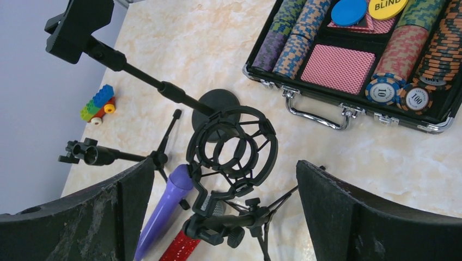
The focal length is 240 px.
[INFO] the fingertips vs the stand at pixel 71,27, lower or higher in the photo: Lower
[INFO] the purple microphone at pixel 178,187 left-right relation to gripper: Left
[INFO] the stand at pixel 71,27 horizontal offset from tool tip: Left by 15.3 cm
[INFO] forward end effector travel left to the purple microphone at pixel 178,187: 11.0 cm
